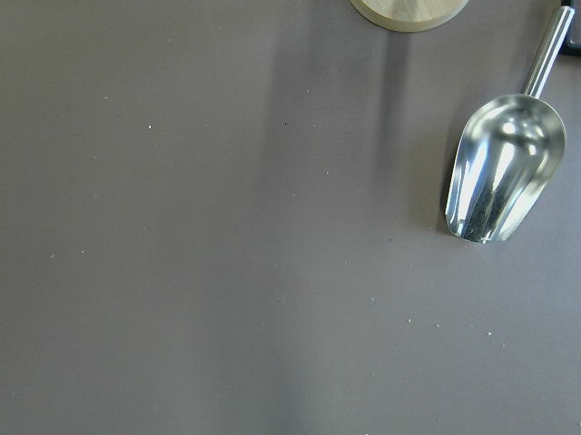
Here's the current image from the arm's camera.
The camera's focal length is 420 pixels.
What's the camera depth reading for the spot at (209, 113)? No need to be exact. Answer in a sentence. The distance from the camera to the spot at (209, 113) is 18 inches.
Estimate, in the real 3D scene, the distance from the spot at (568, 134) to the spot at (325, 222). No need to be exact. Answer in a sentence. The segment joining the spot at (568, 134) and the spot at (325, 222) has a length of 11 inches.
What's the camera depth reading for the spot at (237, 135)? No need to be exact. Answer in a sentence. From the lens, the spot at (237, 135) is about 18 inches away.
camera to the spot at (550, 42) distance pls
No need to be exact. Answer in a sentence. In camera coordinates, the spot at (550, 42) has a depth of 16 inches.
Camera distance of the spot at (325, 222)? No need to be exact. Answer in a sentence. Looking through the camera, the spot at (325, 222) is about 17 inches away.
Quick one: depth of the spot at (365, 120)? No need to be exact. Answer in a sentence. Relative to the camera, the spot at (365, 120) sits at a depth of 18 inches.
Distance, the spot at (365, 120) to the spot at (237, 135)? No need to be exact. Answer in a sentence. Measured in 3D, the distance from the spot at (365, 120) to the spot at (237, 135) is 6 inches.
